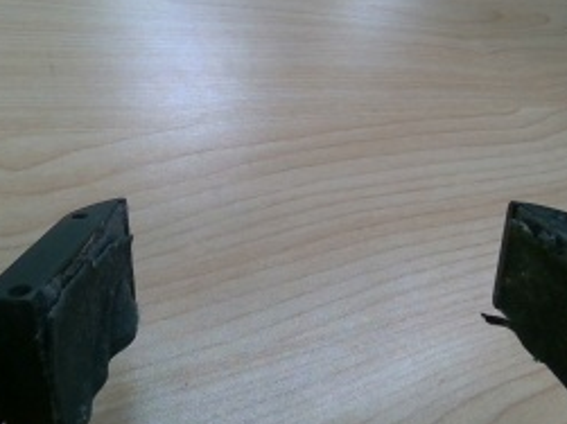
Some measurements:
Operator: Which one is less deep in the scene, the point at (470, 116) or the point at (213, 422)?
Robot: point at (213, 422)
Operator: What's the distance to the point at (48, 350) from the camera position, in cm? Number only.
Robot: 6.3
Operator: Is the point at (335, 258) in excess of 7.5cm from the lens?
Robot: yes
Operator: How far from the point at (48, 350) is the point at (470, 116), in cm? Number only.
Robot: 21.1
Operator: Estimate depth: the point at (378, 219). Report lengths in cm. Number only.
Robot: 16.7
